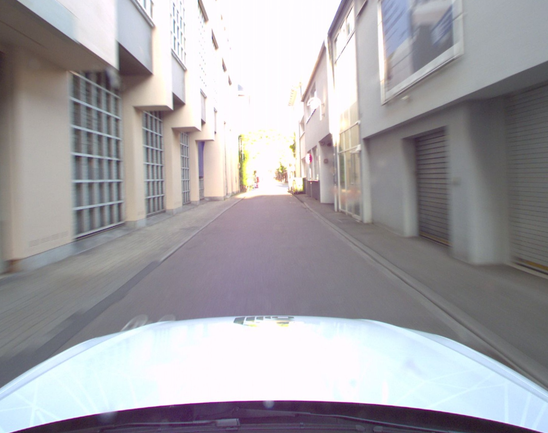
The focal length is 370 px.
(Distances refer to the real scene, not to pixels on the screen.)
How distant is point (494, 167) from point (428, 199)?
2.60 m

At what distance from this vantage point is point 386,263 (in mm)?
6672

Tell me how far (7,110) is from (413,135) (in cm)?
774

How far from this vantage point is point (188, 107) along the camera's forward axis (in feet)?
48.9

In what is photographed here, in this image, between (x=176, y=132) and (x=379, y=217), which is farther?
(x=176, y=132)

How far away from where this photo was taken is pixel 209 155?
80.7 feet

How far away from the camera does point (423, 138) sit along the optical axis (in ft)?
27.8

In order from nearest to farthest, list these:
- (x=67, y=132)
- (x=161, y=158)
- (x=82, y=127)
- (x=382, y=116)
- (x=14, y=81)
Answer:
1. (x=14, y=81)
2. (x=67, y=132)
3. (x=82, y=127)
4. (x=382, y=116)
5. (x=161, y=158)

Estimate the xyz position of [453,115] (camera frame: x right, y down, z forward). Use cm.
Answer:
(304, -171, 627)

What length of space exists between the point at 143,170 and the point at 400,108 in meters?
7.79

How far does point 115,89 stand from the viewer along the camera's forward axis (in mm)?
10411

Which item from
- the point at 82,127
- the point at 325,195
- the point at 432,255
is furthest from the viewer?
the point at 325,195

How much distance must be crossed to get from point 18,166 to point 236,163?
3010 cm

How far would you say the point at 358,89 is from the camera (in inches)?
449

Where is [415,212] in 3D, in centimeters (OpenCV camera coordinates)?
(331, -14, 893)

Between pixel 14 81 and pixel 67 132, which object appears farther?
pixel 67 132

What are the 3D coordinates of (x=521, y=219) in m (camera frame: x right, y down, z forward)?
(3.78, 0.02, 5.88)

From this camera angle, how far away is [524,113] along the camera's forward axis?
5.57m

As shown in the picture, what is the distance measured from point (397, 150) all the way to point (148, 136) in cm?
881

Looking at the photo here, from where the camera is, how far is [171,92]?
11.2 meters

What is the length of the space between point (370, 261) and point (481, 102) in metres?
3.27

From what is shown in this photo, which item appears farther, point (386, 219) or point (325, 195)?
point (325, 195)

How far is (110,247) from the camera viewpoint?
8.27m
